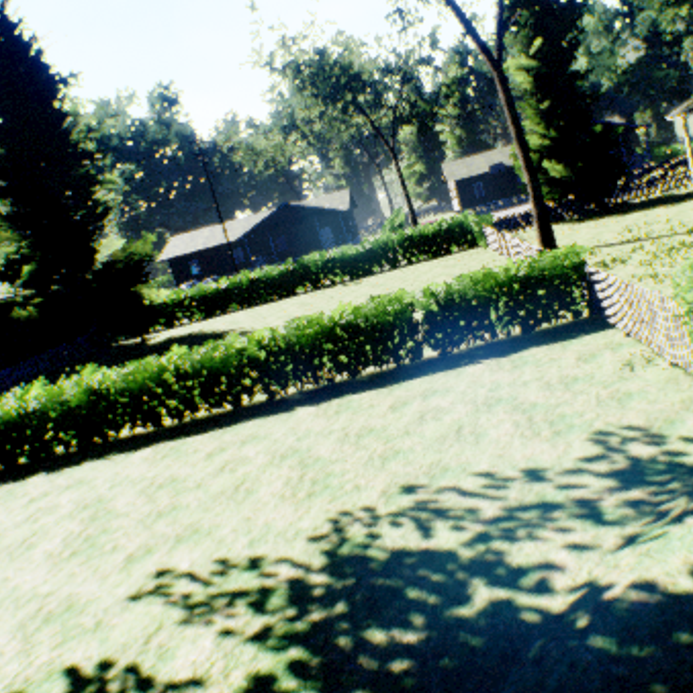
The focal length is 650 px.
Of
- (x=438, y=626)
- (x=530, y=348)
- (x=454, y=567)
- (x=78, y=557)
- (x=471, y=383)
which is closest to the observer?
(x=438, y=626)

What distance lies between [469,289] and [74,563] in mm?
9905

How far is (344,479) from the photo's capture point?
35.8ft

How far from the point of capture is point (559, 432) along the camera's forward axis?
10118 millimetres

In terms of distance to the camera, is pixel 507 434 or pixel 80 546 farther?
pixel 80 546

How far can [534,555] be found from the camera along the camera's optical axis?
7.28 meters

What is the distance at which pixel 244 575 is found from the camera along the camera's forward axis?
8.88 meters

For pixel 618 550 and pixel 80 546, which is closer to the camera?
pixel 618 550

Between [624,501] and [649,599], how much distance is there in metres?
2.33

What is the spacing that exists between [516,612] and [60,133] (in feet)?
111

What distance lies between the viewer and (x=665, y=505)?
7172 mm

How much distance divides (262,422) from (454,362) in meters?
4.73

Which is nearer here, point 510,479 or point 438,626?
point 438,626

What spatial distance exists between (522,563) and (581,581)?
0.77 metres

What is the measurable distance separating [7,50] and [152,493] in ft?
91.4

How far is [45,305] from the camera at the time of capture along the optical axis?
1373 inches

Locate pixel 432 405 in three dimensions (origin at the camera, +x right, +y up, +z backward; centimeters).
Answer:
(176, -114, -1314)

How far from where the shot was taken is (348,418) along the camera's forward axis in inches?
550

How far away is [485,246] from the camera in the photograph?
37.5 metres

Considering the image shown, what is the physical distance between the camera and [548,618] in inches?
244

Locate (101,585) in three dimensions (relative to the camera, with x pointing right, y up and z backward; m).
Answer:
(-3.41, -3.32, -9.89)

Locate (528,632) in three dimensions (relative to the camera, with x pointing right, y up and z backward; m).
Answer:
(1.70, -2.61, -6.16)

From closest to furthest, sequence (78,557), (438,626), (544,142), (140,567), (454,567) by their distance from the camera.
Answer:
1. (438,626)
2. (454,567)
3. (140,567)
4. (78,557)
5. (544,142)
